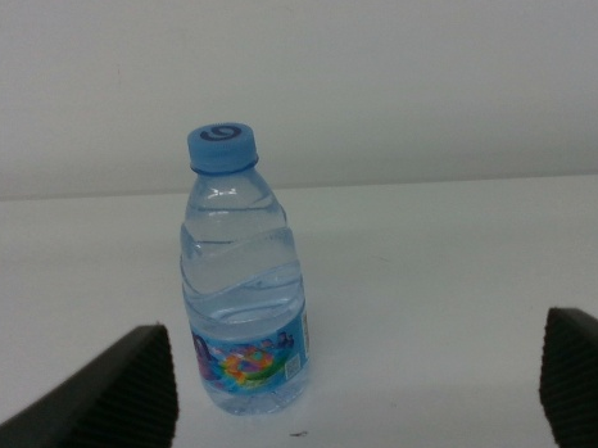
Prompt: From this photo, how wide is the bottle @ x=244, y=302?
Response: My estimate is 2.4 inches.

